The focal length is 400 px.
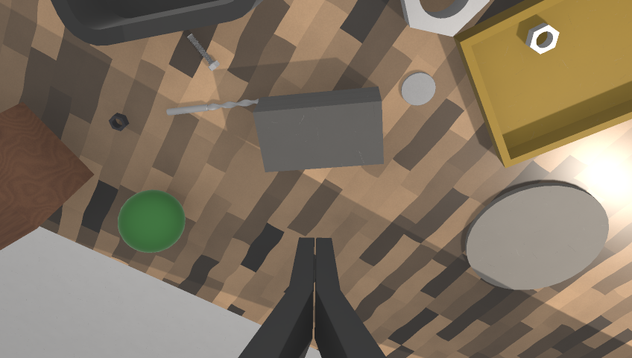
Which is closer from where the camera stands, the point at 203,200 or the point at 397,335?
the point at 203,200

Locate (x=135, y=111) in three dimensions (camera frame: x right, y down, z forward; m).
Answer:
(-0.116, -0.043, 0.254)

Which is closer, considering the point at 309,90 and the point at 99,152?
the point at 309,90

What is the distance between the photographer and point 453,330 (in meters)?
0.342

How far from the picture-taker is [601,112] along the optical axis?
23.2 centimetres

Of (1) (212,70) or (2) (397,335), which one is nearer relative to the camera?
(1) (212,70)

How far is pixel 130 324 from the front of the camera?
1.832 meters

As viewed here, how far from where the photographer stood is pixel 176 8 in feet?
0.714

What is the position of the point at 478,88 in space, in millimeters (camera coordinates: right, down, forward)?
(89, -50, 218)

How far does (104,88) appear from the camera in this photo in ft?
0.811

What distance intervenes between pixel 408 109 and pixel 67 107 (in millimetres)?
217

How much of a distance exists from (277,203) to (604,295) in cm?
26.6

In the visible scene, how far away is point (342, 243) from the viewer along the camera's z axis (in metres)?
0.300

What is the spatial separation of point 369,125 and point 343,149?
0.068ft

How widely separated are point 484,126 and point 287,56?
0.419 feet

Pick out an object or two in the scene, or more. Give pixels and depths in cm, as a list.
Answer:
- tray [552, 79]: 22.5 cm
- ball [151, 221]: 25.2 cm
- nut [548, 42]: 21.2 cm
- block [320, 130]: 22.6 cm
- bolt [203, 53]: 22.8 cm
- coin [418, 89]: 23.4 cm

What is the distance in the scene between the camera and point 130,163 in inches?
10.81

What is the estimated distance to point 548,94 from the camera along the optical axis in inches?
9.04
